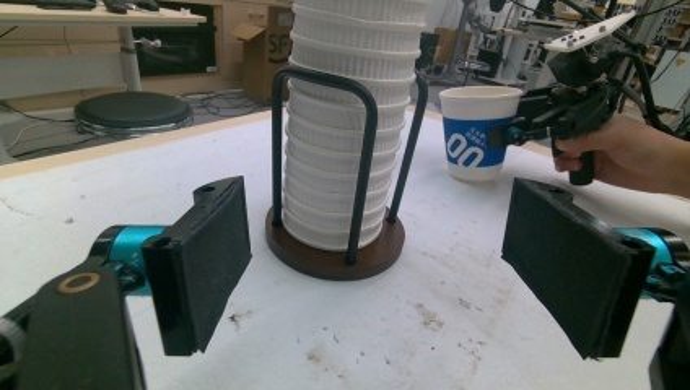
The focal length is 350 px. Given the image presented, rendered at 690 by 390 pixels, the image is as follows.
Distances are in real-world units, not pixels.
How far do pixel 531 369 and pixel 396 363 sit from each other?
0.077 metres

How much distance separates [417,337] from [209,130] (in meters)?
0.346

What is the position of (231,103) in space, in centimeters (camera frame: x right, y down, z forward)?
(-81.6, -66.1, 254.0)

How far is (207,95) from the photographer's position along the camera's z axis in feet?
8.564

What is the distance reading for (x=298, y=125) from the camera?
21.4cm

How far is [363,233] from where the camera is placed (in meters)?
0.244

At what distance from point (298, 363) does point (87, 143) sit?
197.3 centimetres

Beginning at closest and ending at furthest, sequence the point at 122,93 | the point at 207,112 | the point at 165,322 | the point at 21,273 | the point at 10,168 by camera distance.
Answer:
the point at 165,322, the point at 21,273, the point at 10,168, the point at 122,93, the point at 207,112

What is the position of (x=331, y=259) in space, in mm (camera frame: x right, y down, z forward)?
(-9, 43, 237)

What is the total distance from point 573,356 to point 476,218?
14.5cm

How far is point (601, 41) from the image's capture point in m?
0.332

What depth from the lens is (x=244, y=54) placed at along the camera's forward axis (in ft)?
8.453

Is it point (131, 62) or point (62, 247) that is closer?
point (62, 247)

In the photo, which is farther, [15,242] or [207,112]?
[207,112]

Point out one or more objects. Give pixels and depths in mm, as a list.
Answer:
- single cup [477,135]: 363 mm

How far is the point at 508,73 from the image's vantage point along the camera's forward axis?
4.165 m

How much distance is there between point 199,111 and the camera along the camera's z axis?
7.526ft

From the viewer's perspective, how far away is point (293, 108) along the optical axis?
0.213 metres
